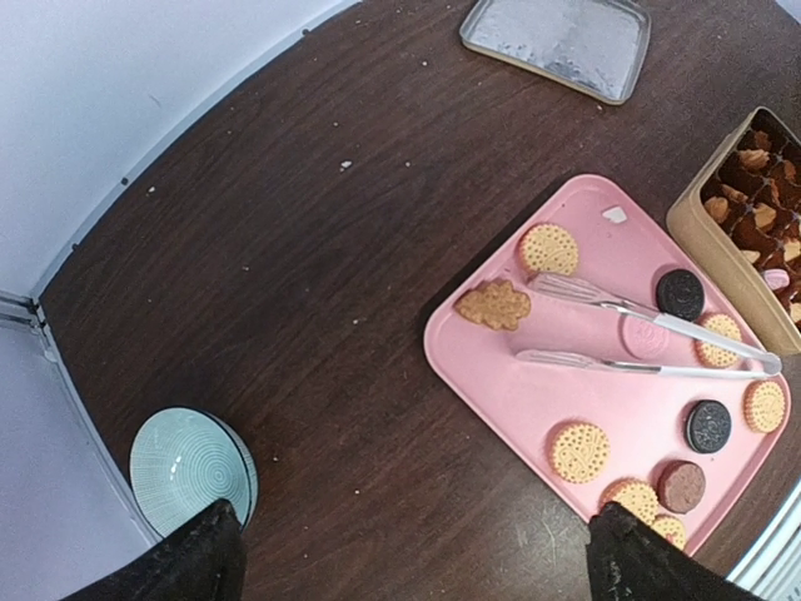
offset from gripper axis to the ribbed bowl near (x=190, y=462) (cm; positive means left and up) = (18, -14)
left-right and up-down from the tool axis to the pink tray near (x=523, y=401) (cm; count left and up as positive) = (-8, -10)
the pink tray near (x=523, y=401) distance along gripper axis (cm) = 19
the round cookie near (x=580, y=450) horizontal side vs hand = right
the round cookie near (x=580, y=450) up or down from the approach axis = down
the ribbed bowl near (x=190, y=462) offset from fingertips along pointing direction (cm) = 15
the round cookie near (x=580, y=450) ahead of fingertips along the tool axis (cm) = 16
